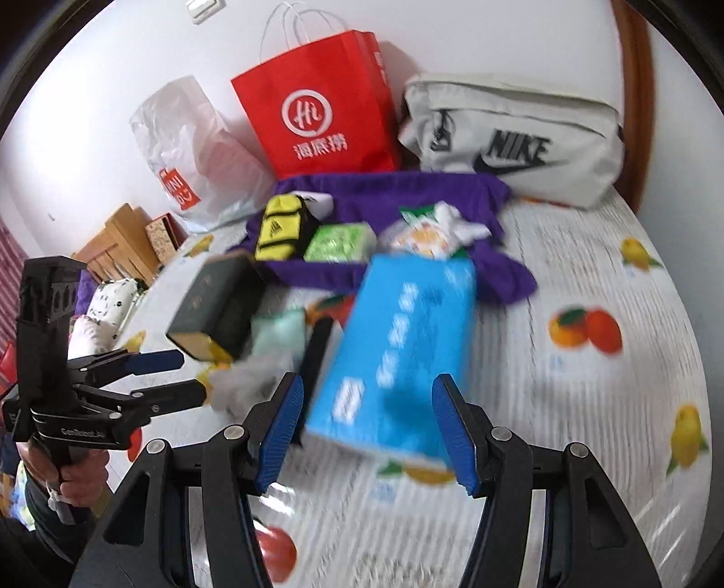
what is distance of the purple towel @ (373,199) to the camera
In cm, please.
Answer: 40.9 centimetres
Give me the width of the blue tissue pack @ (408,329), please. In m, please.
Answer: 0.086 metres
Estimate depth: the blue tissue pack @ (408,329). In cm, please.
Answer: 18.2 centimetres
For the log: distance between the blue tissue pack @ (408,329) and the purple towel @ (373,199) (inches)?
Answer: 11.5 inches
